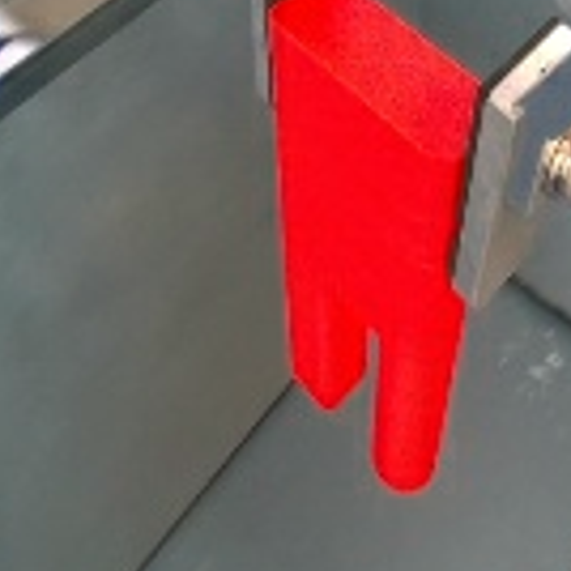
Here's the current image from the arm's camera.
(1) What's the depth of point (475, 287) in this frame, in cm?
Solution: approx. 12.9cm
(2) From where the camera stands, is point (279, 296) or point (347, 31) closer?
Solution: point (347, 31)
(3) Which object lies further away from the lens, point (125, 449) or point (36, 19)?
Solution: point (36, 19)
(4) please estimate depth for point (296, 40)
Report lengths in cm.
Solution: approx. 14.6cm
